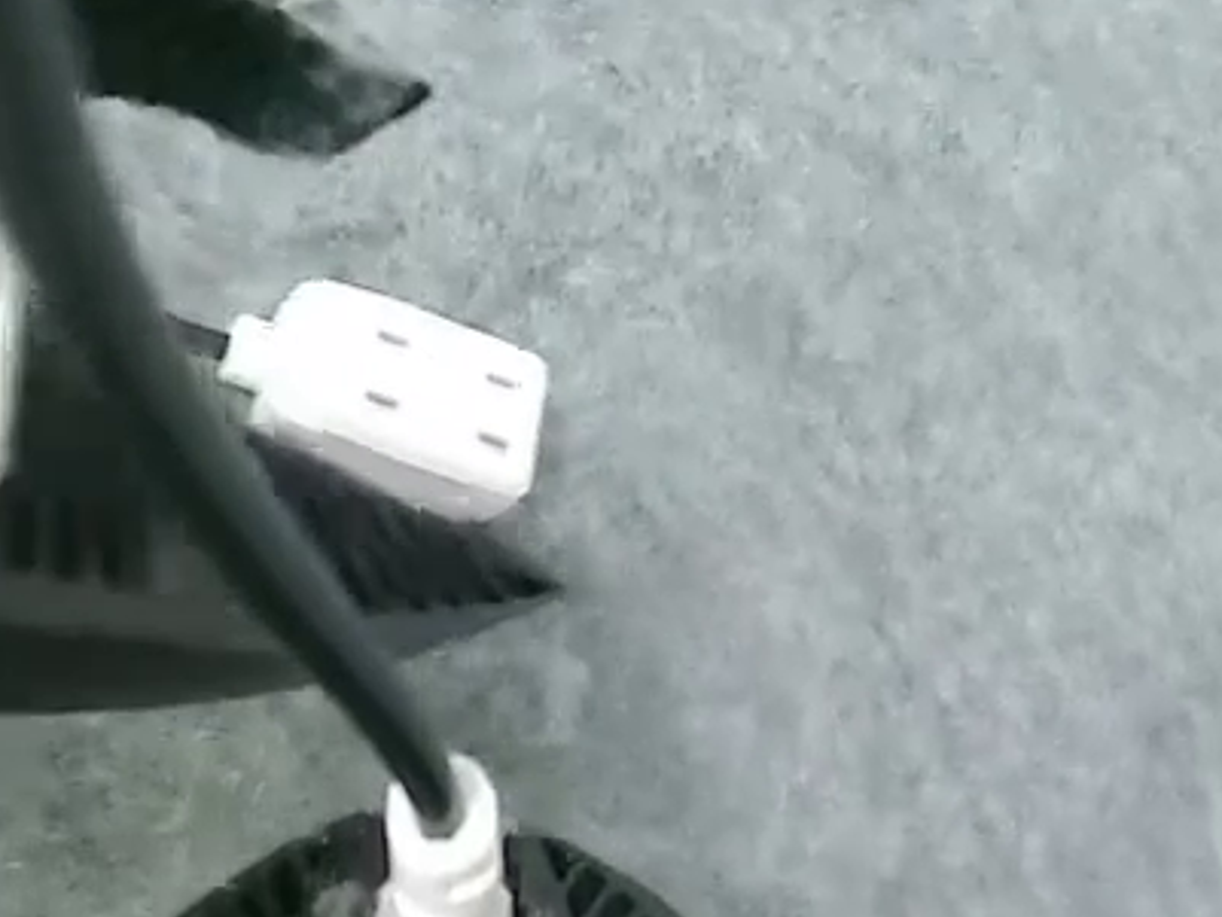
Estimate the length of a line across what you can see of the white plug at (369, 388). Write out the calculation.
Physical size ≈ 5.7 cm
Edge pixels: (229, 334), (536, 452)
Size in pixels = √((536 - 229)² + (452 - 334)²) = 329 px
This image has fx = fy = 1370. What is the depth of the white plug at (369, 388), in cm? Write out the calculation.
Depth = focal length · physical size / size in pixels = 1370 · 5.7 / 329 = 23.7 cm
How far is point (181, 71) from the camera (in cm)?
12.7
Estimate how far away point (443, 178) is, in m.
0.278
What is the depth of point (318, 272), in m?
0.266
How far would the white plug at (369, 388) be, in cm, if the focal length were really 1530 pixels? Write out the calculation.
Depth = focal length · physical size / size in pixels = 1530 · 5.7 / 329 = 26.5 cm
